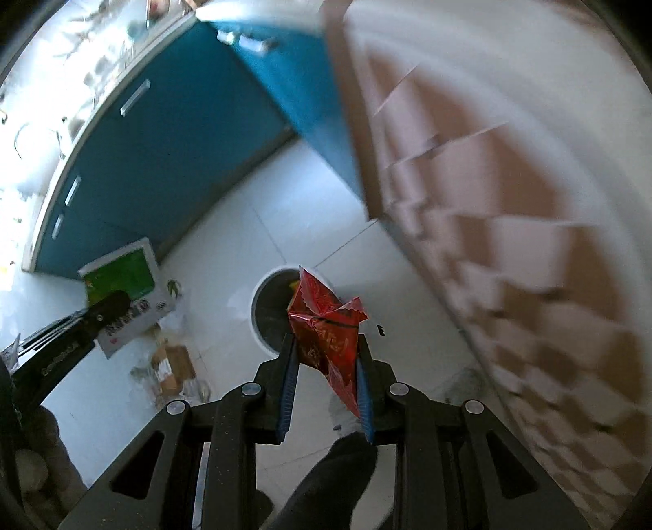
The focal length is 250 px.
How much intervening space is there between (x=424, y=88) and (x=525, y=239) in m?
0.10

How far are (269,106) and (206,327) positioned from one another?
965mm

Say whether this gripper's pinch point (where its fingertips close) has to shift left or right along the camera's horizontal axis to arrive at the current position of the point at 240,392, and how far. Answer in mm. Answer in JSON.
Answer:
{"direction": "left", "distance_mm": 28}

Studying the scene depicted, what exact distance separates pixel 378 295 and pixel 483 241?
657mm

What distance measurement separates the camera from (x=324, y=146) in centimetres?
64.7

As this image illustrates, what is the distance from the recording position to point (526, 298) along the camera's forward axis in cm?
13.2

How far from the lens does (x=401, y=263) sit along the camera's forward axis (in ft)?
2.61

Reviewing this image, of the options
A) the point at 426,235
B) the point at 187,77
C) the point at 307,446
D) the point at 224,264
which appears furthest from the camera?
the point at 224,264

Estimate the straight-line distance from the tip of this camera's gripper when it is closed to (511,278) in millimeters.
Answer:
135

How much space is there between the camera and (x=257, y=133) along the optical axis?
91.2cm

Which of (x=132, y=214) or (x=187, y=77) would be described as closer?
(x=187, y=77)

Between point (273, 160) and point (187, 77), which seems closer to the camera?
point (187, 77)

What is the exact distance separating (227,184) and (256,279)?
482mm

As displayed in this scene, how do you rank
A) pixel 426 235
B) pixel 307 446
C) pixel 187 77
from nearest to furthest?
pixel 426 235 → pixel 187 77 → pixel 307 446

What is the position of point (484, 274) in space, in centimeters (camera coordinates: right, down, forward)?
(13.4, 0.1, 17.9)

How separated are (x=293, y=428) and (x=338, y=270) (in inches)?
23.80

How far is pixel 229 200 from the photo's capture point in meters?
1.09

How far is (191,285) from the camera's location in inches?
42.61

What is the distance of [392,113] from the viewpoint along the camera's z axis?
0.16 metres

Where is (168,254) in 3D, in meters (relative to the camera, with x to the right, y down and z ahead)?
(-0.833, -0.101, 1.175)

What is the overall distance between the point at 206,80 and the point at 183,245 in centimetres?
82.5

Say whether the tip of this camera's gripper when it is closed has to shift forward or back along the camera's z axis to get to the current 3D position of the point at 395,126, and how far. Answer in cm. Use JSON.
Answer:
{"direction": "forward", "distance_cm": 4.1}

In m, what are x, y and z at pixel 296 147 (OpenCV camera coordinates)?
(-0.119, -0.558, 1.023)

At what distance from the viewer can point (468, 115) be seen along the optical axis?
93mm

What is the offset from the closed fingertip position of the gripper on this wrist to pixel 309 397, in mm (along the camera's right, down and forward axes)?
(-51, 395, 677)

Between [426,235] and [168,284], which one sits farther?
[168,284]

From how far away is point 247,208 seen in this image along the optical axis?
1047 millimetres
